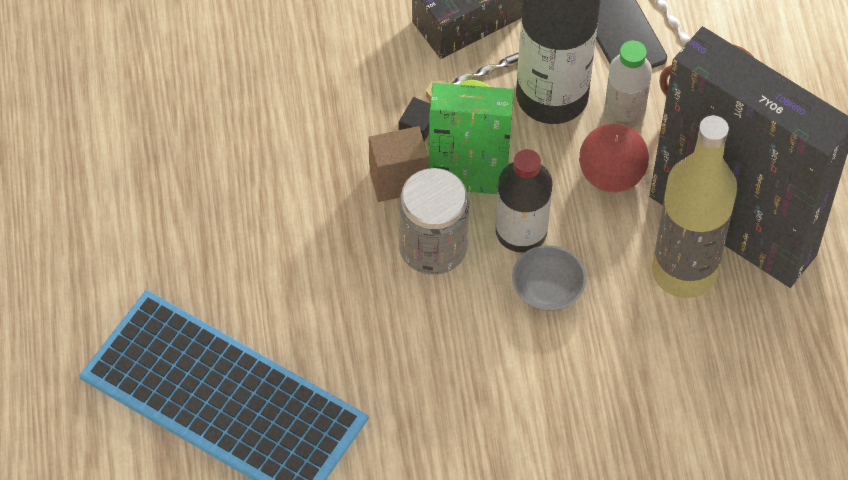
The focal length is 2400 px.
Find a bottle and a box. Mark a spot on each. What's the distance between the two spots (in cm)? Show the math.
Bottle: pixel (628, 85), depth: about 278.6 cm
Box: pixel (761, 150), depth: about 258.4 cm
Offset in the image plane: about 15.1 cm
Depth offset = 278.6 - 258.4 = 20.2 cm
Distance = sqrt(offset in the image plane^2 + depth offset^2) = sqrt(15.1^2 + 20.2^2) = 25.2 cm
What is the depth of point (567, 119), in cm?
286.3
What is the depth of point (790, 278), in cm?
273.8
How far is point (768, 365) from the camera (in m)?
2.71
